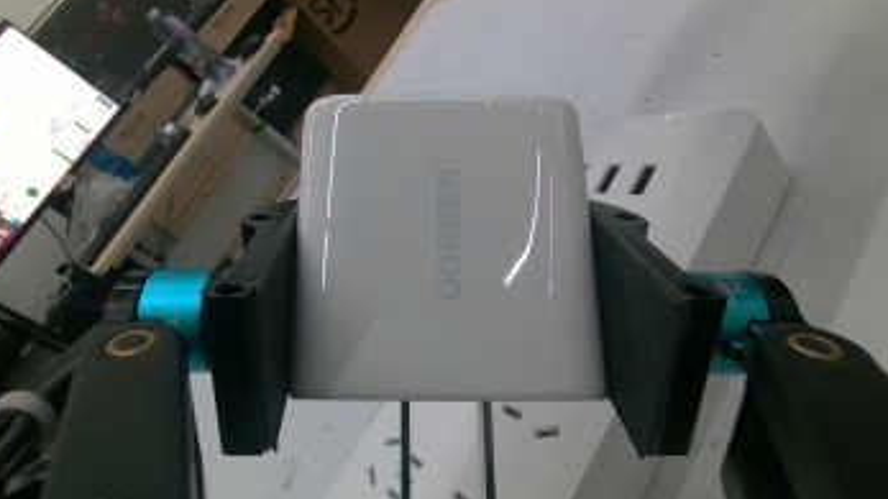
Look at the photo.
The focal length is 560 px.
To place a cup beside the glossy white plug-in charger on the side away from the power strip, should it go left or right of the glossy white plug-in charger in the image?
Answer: left
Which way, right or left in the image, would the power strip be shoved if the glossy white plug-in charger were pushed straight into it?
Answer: right
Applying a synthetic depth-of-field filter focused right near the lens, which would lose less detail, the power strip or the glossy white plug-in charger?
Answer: the glossy white plug-in charger
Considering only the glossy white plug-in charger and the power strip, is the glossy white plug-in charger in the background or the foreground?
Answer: the foreground
